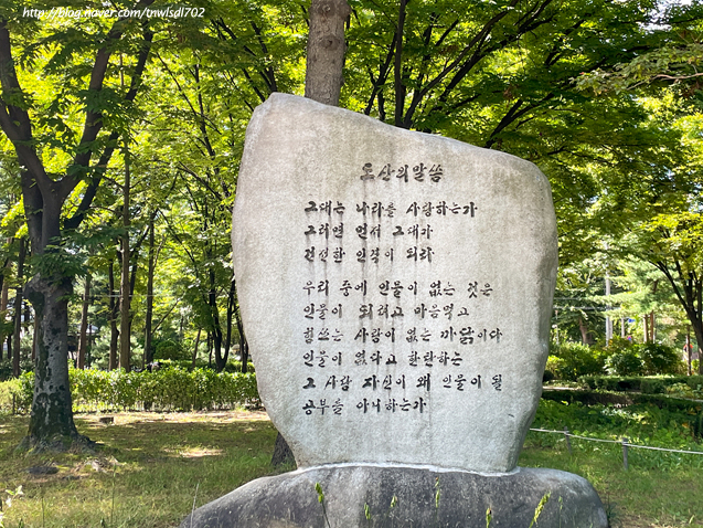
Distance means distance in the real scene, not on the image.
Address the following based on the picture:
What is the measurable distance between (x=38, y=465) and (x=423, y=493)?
18.9 ft

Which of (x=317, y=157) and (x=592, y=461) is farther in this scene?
(x=592, y=461)

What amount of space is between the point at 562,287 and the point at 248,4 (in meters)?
24.4

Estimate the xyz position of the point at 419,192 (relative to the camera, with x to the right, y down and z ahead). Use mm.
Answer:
(586, -611, 6364)

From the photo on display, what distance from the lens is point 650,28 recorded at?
445 inches

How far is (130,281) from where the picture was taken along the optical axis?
71.4 feet

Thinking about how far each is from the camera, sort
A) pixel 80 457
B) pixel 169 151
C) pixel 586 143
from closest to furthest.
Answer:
1. pixel 80 457
2. pixel 586 143
3. pixel 169 151

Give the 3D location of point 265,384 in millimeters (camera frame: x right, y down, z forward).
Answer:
(-713, 997, 6323)

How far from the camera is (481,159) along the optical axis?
630 cm

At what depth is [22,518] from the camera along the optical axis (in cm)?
665

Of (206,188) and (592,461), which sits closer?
(592,461)

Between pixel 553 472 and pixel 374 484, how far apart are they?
146 centimetres

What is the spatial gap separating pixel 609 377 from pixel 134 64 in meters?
19.1

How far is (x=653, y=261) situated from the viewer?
22404mm

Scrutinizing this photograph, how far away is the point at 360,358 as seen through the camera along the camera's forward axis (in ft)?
20.7

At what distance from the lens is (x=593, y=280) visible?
35594 mm

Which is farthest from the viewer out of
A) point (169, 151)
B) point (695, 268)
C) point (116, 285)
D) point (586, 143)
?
point (116, 285)

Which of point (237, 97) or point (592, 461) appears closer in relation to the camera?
point (592, 461)

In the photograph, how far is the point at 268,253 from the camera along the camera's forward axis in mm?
6385

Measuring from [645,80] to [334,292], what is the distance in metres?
4.68

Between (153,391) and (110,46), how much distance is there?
9926 millimetres

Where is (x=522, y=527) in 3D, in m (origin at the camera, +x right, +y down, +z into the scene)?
(1.26, 1.92, 5.61)

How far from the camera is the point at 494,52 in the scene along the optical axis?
1322 cm
